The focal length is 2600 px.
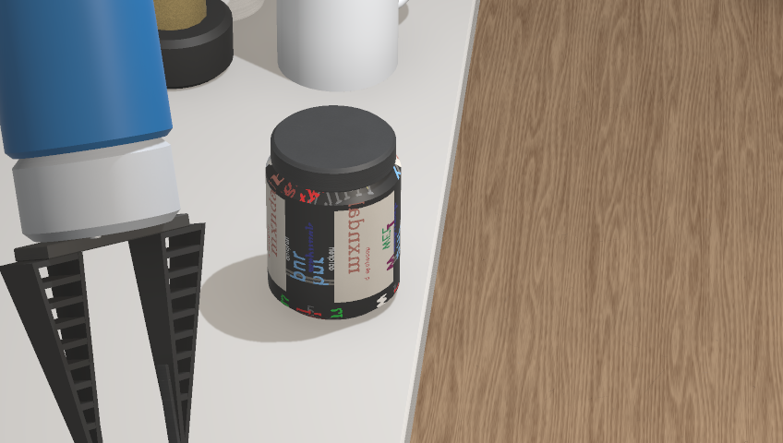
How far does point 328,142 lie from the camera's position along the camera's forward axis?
1381mm

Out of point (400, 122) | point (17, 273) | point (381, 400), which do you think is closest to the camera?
point (17, 273)

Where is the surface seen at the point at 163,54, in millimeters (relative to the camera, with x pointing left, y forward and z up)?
(139, 1596, 102)

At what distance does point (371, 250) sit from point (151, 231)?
25.4 cm

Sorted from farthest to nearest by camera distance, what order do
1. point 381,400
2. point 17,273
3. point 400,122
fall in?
point 400,122, point 381,400, point 17,273

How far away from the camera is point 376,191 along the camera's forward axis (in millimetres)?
1375

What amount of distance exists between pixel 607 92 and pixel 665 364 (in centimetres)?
47.9

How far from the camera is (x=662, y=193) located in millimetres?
2624

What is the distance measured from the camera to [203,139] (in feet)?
5.139

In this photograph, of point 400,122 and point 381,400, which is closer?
point 381,400

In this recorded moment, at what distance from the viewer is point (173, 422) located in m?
1.171

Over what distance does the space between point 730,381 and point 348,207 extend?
41.88 inches

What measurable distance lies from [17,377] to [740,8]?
1706 mm

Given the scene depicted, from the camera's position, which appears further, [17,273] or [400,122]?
[400,122]

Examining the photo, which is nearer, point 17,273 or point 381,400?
point 17,273

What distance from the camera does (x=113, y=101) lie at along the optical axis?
3.636ft

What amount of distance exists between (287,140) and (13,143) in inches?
11.13

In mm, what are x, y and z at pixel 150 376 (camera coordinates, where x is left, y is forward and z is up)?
(127, 1373, -82)

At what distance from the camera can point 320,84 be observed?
63.48 inches

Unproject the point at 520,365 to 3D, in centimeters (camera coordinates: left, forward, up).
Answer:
(-11.8, 238.4, -13.2)

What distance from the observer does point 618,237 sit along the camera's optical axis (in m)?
2.558

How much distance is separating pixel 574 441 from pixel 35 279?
124.7 cm

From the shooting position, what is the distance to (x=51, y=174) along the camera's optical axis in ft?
3.648
